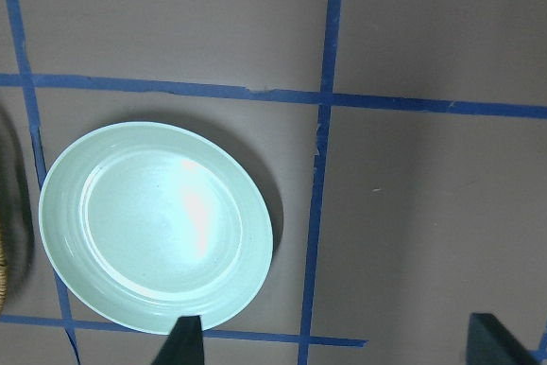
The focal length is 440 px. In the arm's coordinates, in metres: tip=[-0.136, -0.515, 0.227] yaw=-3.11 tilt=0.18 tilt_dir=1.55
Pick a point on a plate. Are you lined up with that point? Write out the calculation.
Plate: at (155, 224)
Going straight down, the gripper lands at: (323, 163)
Offset right in the image ≈ -0.149 m
Offset up in the image ≈ -0.052 m
Image right, in the arm's axes = (cos(yaw), sin(yaw)) = (cos(-3.11), sin(-3.11)) = (-1.000, -0.032)
Image up, in the arm's axes = (-sin(yaw), cos(yaw)) = (0.032, -1.000)
Move = offset right * image right + offset up * image up = -0.149 * (-1.000, -0.032) + (-0.052) * (0.032, -1.000) = (0.147, 0.057) m
New position = tip + move = (-0.136, -0.515) + (0.147, 0.057) = (0.011, -0.458) m
Distance to move = sqrt(0.147^2 + 0.057^2) = 0.158 m
Lined up (within 0.02 m)? 0.158 >= 0.02, so no
